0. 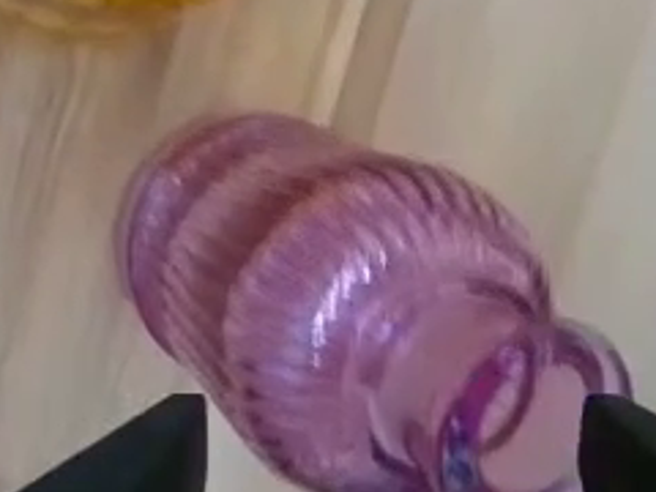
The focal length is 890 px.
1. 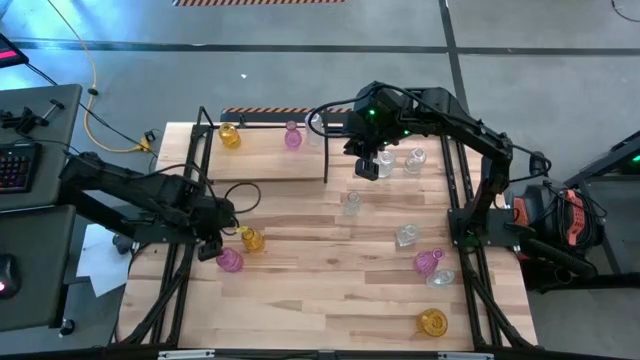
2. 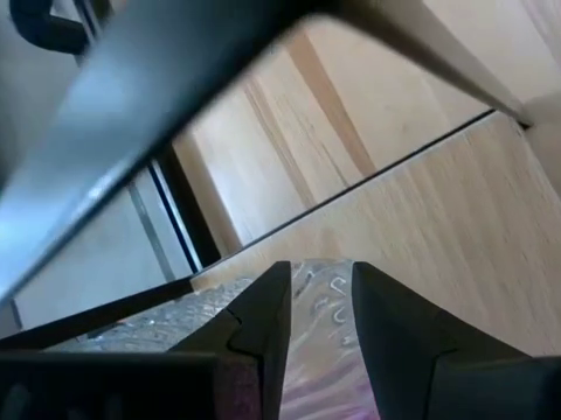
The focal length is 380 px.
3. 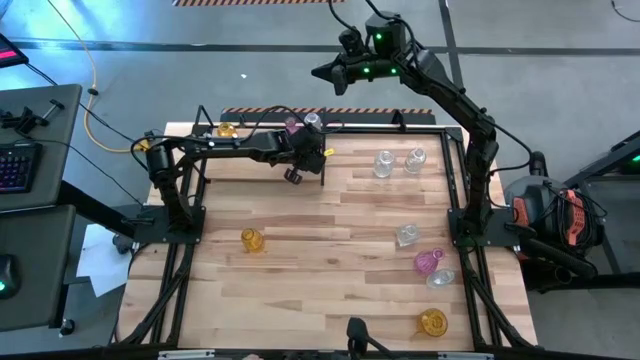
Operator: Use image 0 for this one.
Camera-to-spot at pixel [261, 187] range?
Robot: The spot at pixel [261, 187] sits about 6.6 inches away.
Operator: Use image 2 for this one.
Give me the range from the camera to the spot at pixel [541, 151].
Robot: Somewhere near 6.2 inches.
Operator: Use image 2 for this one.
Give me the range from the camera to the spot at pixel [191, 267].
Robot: Looks like 11.2 inches.
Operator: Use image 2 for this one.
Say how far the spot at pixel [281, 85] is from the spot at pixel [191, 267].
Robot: It's about 5.8 inches.
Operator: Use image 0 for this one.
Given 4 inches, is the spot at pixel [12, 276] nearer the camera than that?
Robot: no
